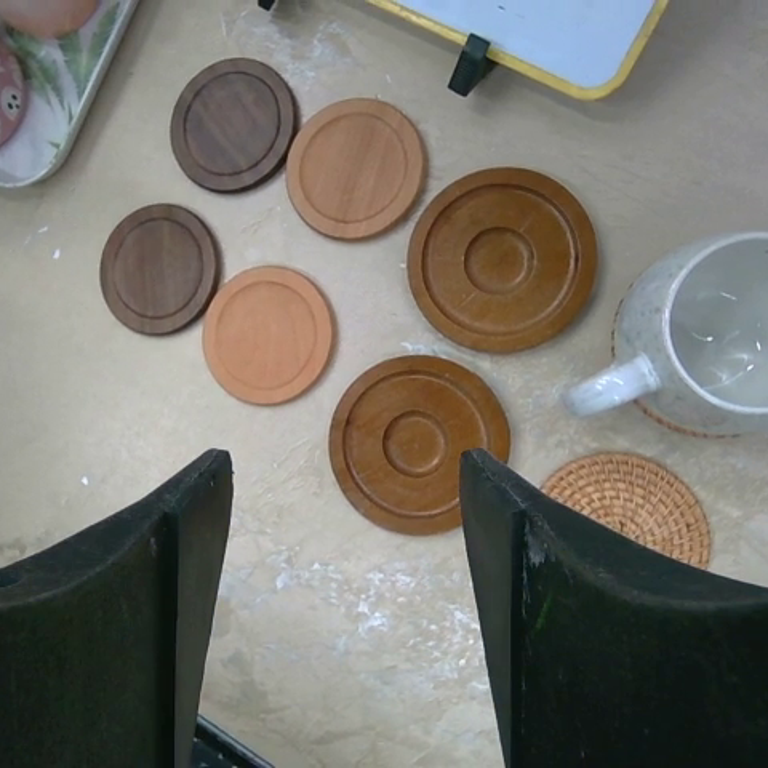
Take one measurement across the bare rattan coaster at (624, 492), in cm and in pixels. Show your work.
True span ≈ 8.5 cm
Edge pixels: (570, 463), (709, 535)
Span in pixels = √((709 − 570)² + (535 − 463)²) = 157 px
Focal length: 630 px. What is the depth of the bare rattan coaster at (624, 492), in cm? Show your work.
Distance = focal length × true span / span in pixels = 630 × 8.5 / 157 = 34.1 cm
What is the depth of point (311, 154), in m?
0.402
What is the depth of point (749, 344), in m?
0.336
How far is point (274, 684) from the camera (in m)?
0.412
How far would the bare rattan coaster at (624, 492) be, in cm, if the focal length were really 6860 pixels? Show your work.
Distance = focal length × true span / span in pixels = 6860 × 8.5 / 157 = 371.4 cm
